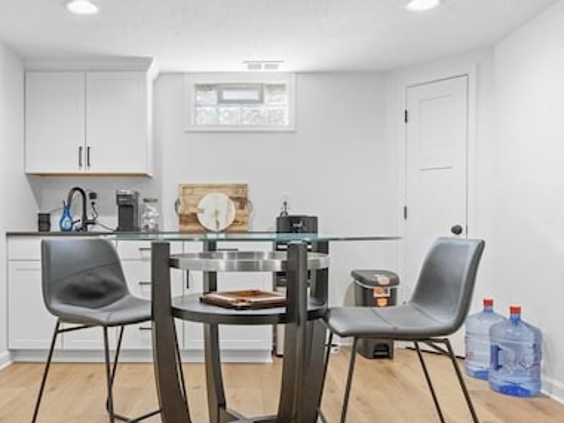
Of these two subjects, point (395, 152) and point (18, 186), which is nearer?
point (18, 186)

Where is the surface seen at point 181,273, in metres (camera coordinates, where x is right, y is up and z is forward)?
(-0.74, -0.46, 3.59)

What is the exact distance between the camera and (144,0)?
283cm

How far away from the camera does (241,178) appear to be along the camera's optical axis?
439 cm

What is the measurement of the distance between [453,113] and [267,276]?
196 cm

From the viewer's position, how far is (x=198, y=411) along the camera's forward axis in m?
2.58

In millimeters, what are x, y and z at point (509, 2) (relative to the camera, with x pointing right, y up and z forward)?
(1313, 1221, 3085)

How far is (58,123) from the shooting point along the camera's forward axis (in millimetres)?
3851

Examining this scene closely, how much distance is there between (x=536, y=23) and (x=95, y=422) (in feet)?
11.4

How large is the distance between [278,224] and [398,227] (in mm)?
1030

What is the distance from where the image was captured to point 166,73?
14.2ft

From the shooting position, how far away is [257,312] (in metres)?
1.83

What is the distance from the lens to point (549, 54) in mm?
3176

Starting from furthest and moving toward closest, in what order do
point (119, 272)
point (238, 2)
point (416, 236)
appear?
1. point (416, 236)
2. point (238, 2)
3. point (119, 272)

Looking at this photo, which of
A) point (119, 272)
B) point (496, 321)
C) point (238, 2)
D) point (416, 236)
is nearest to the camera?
point (119, 272)

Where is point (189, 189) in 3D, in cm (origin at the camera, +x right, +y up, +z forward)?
(-82, 19, 430)

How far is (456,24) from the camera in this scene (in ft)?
11.2

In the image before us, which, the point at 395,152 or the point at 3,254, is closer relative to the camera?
the point at 3,254

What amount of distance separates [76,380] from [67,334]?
1.56 ft

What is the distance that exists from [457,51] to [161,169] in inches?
101

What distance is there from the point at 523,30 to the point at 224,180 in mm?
2440

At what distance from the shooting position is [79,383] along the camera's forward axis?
9.84 feet
